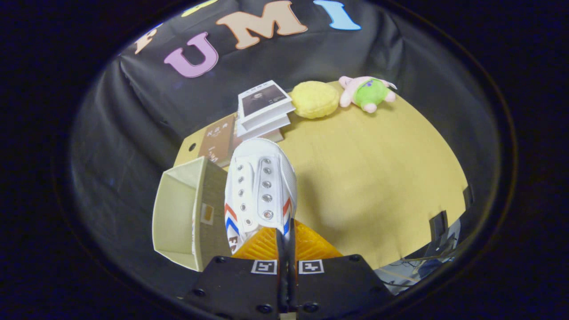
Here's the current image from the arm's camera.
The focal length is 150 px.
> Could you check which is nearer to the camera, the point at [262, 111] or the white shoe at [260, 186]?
white shoe
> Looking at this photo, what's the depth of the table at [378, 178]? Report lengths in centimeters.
31
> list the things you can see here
A white shoe, an open pale box, a brown box, a white angular object with a dark picture on it, a round yellow object, a pink and green plush toy, colored letters on dark fabric, and a gripper.
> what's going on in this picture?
A gripper with orange fingers is right at a white shoe on a yellowish tabletop, with boxes and soft-looking items around it and a dark cloth with big letters behind.
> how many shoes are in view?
There is one shoe in view.
